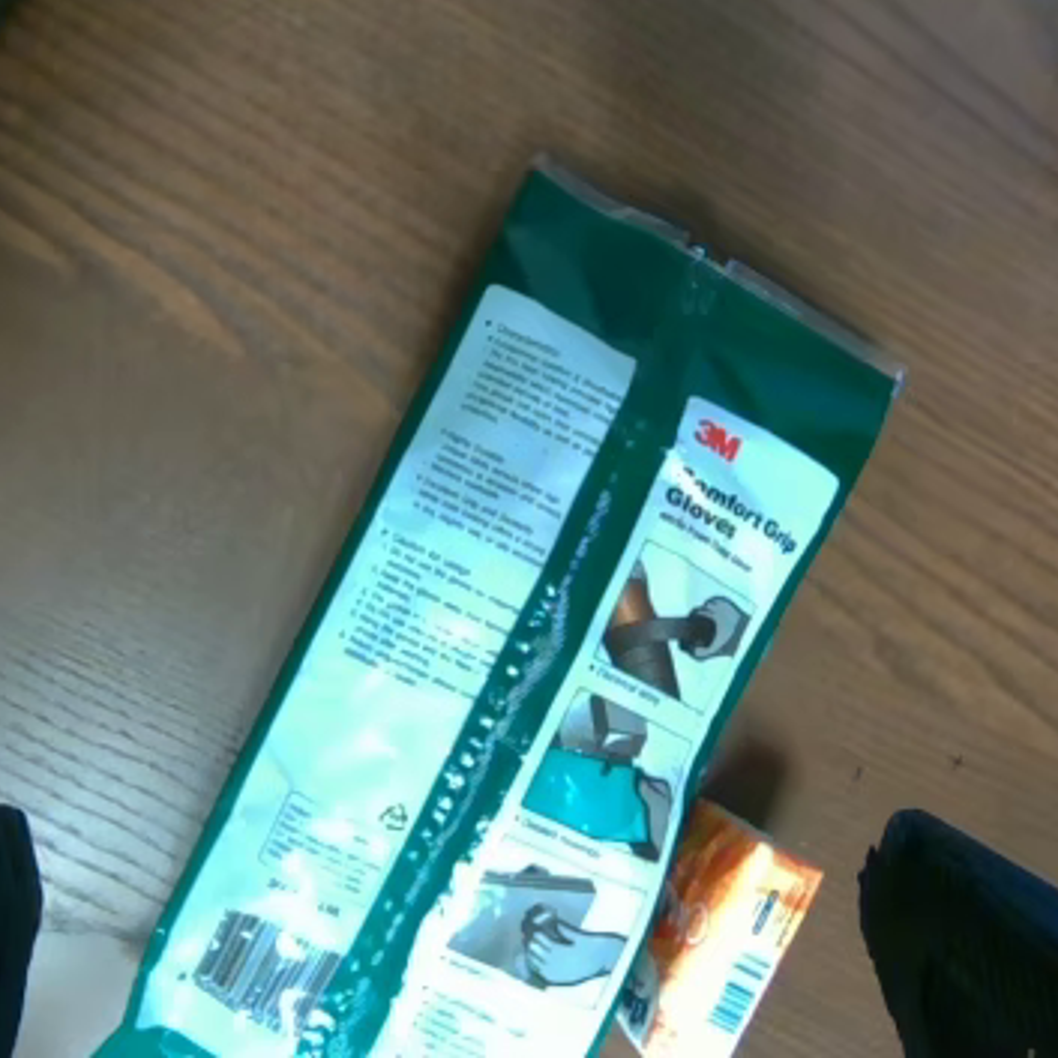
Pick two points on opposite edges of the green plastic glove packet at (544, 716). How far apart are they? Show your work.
Physical size ~ 12.8 cm
Edge pixels: (316, 606), (694, 789)
Size in the image = sqrt((694 - 316)**2 + (789 - 606)**2) = 420 px
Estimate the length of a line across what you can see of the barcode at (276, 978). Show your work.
Physical size ~ 3.4 cm
Edge pixels: (210, 947), (316, 998)
Size in the image = sqrt((316 - 210)**2 + (998 - 947)**2) = 118 px
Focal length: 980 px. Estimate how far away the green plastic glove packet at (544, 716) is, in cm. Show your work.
Depth = focal length * physical size / size in the image = 980 * 12.8 / 420 = 29.9 cm
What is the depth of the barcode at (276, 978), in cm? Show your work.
Depth = focal length * physical size / size in the image = 980 * 3.4 / 118 = 28.2 cm
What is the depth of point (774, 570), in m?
0.303
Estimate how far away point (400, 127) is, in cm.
32.6
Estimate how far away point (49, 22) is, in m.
0.313
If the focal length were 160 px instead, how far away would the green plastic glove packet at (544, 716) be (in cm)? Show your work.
Depth = focal length * physical size / size in the image = 160 * 12.8 / 420 = 4.9 cm
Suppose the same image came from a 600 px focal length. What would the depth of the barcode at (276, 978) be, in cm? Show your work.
Depth = focal length * physical size / size in the image = 600 * 3.4 / 118 = 17.3 cm
